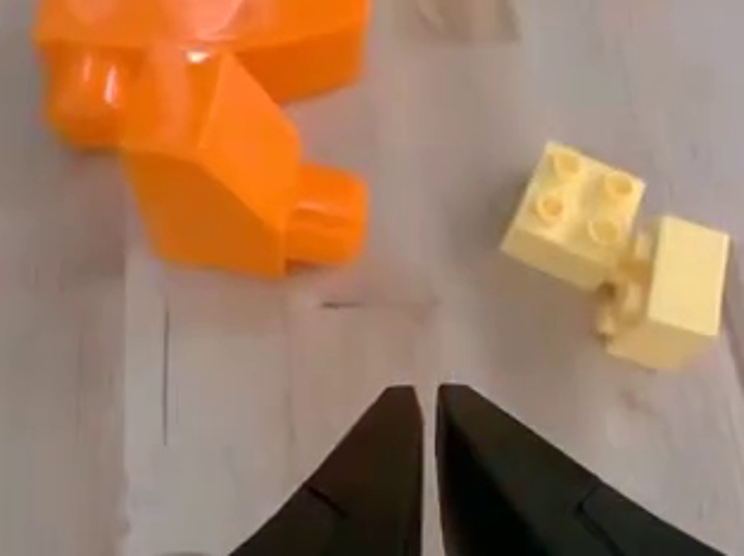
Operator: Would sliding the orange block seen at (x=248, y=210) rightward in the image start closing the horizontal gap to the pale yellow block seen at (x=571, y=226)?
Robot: yes
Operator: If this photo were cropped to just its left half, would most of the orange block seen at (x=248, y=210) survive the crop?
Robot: yes
